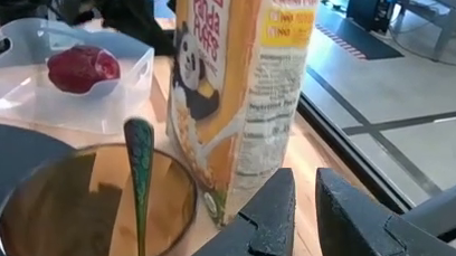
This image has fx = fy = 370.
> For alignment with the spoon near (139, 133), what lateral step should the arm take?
Should be 8.7 cm to the left.
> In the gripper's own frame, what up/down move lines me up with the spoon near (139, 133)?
The gripper should go 2.0 cm down.
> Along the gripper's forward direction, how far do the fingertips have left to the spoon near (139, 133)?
Around 9.3 cm forward.
